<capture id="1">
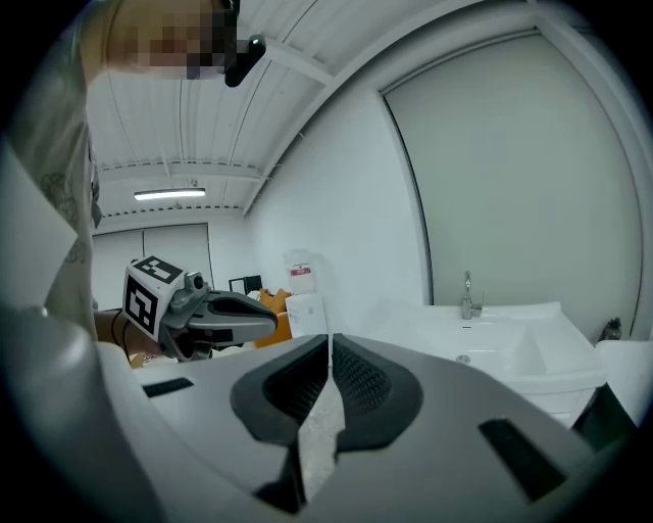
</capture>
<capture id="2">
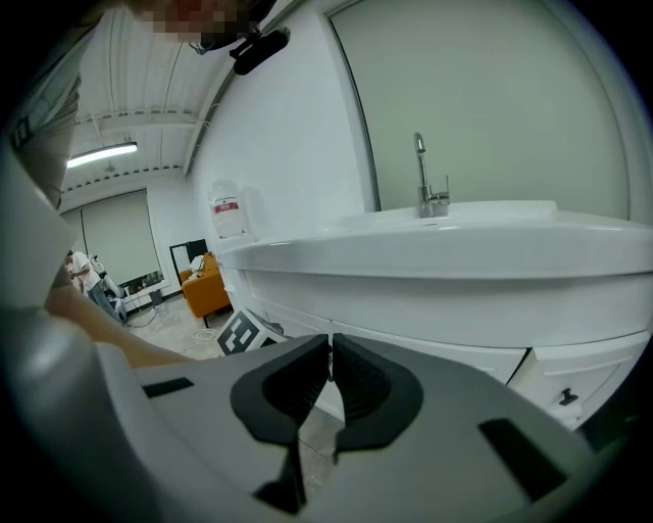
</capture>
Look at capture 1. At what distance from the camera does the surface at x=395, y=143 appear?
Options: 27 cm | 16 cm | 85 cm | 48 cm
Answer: 85 cm
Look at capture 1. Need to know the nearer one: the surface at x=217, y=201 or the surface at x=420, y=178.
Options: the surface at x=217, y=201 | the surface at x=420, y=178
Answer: the surface at x=420, y=178
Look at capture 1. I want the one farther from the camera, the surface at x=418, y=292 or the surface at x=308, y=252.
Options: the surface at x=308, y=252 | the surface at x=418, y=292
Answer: the surface at x=308, y=252
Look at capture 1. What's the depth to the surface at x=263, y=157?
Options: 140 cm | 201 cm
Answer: 201 cm
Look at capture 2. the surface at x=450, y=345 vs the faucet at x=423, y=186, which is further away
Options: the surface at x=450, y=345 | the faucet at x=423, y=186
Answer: the faucet at x=423, y=186
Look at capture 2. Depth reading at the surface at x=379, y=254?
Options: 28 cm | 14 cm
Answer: 14 cm
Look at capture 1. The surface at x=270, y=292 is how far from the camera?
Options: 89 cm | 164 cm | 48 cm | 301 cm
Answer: 301 cm
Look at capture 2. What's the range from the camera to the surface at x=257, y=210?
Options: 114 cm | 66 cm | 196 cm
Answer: 114 cm
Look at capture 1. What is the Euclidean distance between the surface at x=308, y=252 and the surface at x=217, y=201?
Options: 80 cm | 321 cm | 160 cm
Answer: 321 cm
